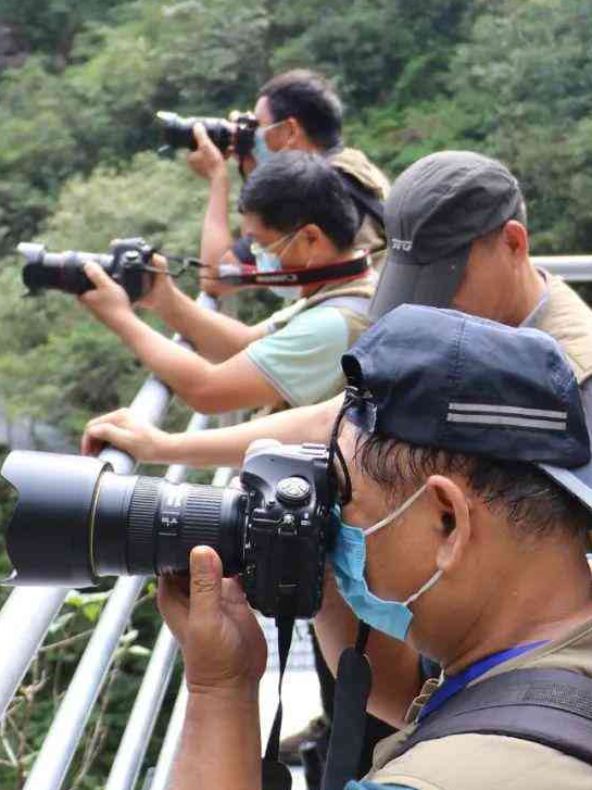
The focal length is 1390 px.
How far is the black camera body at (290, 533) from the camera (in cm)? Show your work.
Endpoints: (292, 445), (292, 622)
True size ≈ 13.7 cm
Size in the image = 622 − 445 = 177 px
Depth = focal length × true size ÷ size in the image = 1390 × 13.7 ÷ 177 = 107.6 cm
